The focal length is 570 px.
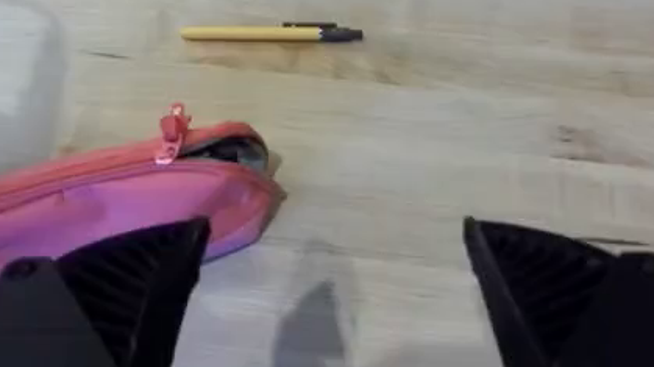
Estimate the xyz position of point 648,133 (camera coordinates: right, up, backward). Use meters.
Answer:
(0.240, 0.037, -0.423)

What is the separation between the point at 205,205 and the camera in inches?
13.89

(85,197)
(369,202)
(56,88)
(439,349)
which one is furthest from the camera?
(56,88)

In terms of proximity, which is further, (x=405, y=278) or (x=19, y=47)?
(x=19, y=47)

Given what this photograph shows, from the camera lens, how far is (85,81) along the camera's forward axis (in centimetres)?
45.7

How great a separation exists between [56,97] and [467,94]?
0.323m

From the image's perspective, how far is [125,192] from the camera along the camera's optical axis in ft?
1.122

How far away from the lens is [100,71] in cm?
46.0

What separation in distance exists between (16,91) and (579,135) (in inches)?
17.32

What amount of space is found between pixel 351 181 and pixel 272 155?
6.4 centimetres

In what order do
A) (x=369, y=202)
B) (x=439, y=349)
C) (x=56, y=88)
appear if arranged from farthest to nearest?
(x=56, y=88) > (x=369, y=202) > (x=439, y=349)

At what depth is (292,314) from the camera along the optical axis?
39.7 cm

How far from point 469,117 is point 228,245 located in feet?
0.665

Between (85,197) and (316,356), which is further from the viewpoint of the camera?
(316,356)

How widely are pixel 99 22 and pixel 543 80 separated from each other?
1.186 ft

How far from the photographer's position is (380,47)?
0.454 m

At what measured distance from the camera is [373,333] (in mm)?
391

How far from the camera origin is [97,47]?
466 mm

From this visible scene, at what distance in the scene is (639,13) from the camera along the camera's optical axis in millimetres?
453

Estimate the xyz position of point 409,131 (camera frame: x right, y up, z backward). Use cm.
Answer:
(6.3, 3.9, -43.2)

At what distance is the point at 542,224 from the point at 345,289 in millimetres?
148

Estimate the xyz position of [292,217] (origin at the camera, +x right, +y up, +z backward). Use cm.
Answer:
(-2.5, -2.5, -41.7)

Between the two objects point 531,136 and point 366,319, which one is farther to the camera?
point 531,136
